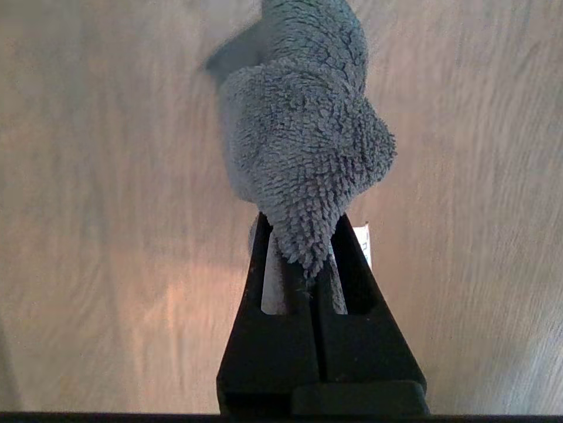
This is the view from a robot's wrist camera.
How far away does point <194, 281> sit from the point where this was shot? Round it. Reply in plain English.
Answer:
Approximately 39 cm.
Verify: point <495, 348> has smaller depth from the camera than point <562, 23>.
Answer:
No
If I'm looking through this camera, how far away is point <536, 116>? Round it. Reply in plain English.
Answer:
34 cm.
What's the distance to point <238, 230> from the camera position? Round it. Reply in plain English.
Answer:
Maybe 37 cm.
